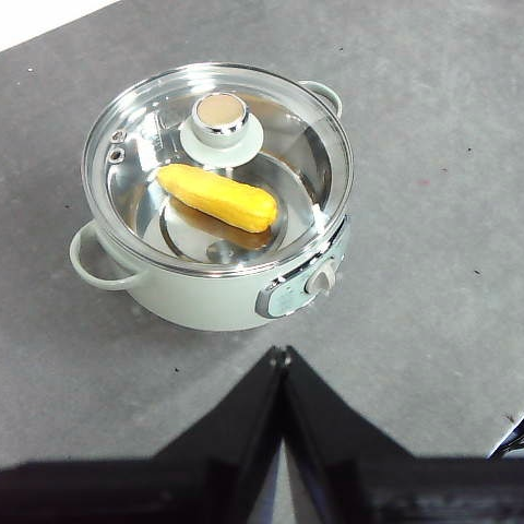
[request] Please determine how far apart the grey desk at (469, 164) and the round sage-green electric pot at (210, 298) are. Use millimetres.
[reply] That's roughly 403 millimetres.
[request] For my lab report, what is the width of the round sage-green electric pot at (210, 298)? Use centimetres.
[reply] 23.1 centimetres or so.
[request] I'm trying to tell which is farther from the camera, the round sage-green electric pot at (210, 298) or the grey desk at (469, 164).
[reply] The grey desk is further.
